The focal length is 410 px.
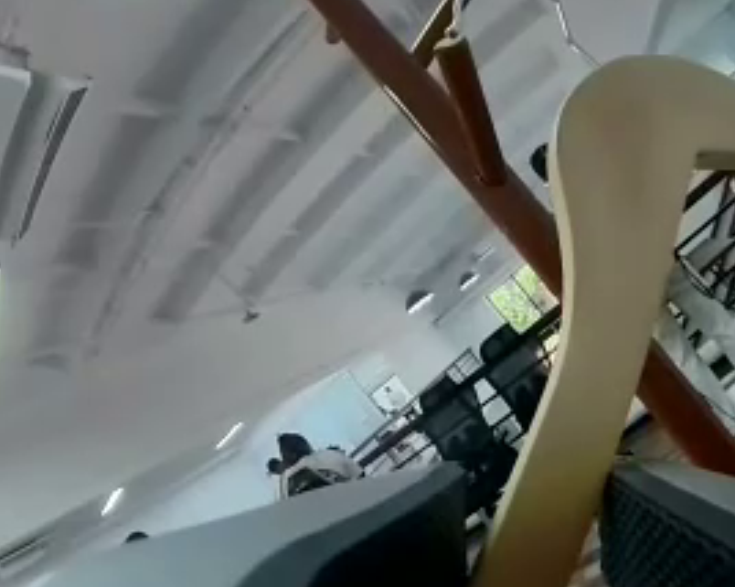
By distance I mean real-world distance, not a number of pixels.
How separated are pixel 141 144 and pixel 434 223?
12.024ft

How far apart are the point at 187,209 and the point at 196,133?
108.1 cm

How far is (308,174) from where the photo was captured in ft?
13.874

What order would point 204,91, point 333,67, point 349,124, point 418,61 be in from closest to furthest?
point 418,61
point 204,91
point 333,67
point 349,124

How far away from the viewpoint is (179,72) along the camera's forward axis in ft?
7.816

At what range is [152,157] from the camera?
2.779 m

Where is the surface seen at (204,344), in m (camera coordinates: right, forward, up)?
(-1.894, 4.993, -0.580)

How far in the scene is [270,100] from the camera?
3214 millimetres

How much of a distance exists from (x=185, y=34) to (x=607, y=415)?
2.812 m

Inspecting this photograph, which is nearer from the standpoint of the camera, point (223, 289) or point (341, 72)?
point (341, 72)

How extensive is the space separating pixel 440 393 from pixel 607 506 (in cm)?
297.8

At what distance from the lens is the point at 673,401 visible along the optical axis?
7.98 inches

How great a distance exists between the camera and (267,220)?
4514 millimetres

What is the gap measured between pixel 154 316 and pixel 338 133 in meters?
2.793

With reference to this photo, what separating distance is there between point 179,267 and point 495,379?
3.302 meters

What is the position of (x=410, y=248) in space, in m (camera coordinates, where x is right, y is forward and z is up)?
(0.546, 5.542, 0.602)

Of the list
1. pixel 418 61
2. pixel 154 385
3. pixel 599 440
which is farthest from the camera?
pixel 154 385

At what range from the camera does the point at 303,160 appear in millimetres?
4018

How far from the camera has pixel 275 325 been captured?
207.22 inches

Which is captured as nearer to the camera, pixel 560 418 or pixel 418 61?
pixel 560 418

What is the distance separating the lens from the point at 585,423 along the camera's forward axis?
8.8 cm

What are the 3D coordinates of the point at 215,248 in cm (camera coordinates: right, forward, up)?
(-157.6, 444.2, 44.7)

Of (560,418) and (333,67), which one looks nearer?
(560,418)
